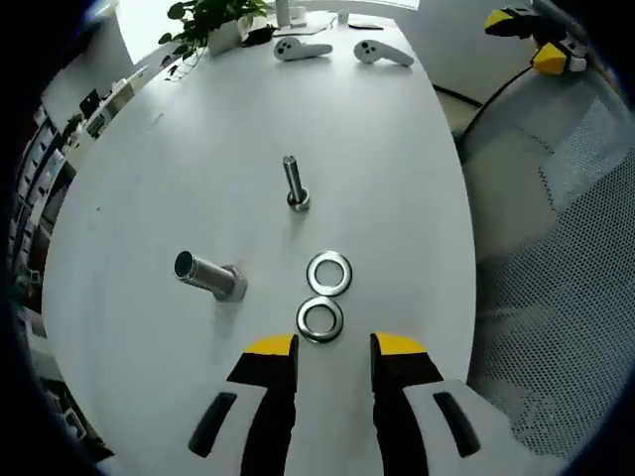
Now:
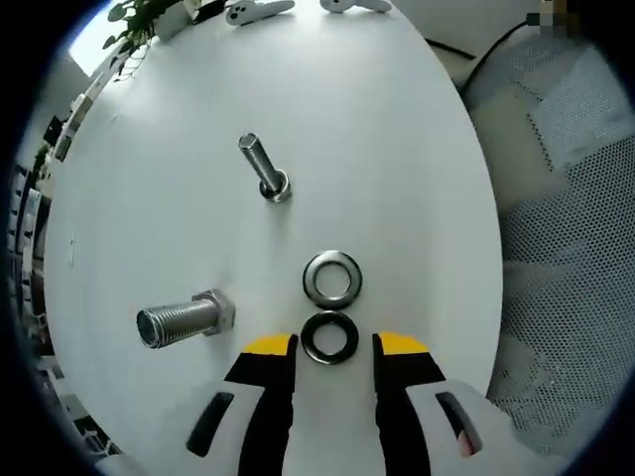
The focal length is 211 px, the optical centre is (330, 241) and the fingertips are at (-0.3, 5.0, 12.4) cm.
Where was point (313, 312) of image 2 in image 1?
[310, 296]
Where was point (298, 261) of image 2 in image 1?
[305, 256]
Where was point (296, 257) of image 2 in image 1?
[304, 254]
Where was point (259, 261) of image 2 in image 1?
[275, 251]
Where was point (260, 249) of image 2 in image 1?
[277, 242]
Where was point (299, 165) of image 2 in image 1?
[318, 187]
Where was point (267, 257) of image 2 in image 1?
[282, 249]
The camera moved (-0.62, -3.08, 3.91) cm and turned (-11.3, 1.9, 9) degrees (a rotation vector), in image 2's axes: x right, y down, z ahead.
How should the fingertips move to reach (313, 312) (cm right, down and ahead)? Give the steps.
In image 1: (310, 296)
Lens distortion: small
Corrected for the turn = (310, 296) rotated by (11.3, -1.9, -9) degrees = (309, 256)
Parallax in y = 256 - 312 = -56 px
Pixels from centre = 256 - 241 = 15 px
Depth = (focal length · move down - pixels from centre · move ahead) / parallax = (211 · (-3.08) - 15 · 3.91) / (-56) = (-649.88 - 58.65) / (-56) = -708.53 / (-56) = 12.7 cm
Right of the camera = (x - centre x) · depth / focal length = (313 - 330) · 12.7 / 211 = -1.0 cm
Down from the camera = (y - centre y) · depth / focal length = (312 - 241) · 12.7 / 211 = 4.3 cm
From the fingertips = (right, down, depth) - fingertips = (-1.0, 4.3, 12.7) - (-0.3, 5.0, 12.4) = (-0.7, -0.7, 0.3) cm
Would the fingertips close on that exact spot? yes
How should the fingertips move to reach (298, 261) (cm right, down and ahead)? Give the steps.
In image 1: (305, 256)
Lens distortion: small
Corrected for the turn = (305, 256) rotated by (11.3, -1.9, -9) degrees = (297, 219)
Parallax in y = 219 - 261 = -42 px
Pixels from centre = 219 - 241 = -22 px
Depth = (focal length · move down - pixels from centre · move ahead) / parallax = (211 · (-3.08) - (-22) · 3.91) / (-42) = (-649.88 - (-86.02)) / (-42) = -563.86 / (-42) = 13.4 cm
Right of the camera = (x - centre x) · depth / focal length = (298 - 330) · 13.4 / 211 = -2.0 cm
Down from the camera = (y - centre y) · depth / focal length = (261 - 241) · 13.4 / 211 = 1.3 cm
From the fingertips = (right, down, depth) - fingertips = (-2.0, 1.3, 13.4) - (-0.3, 5.0, 12.4) = (-1.7, -3.7, 1.0) cm
Would the fingertips close on that exact spot? no
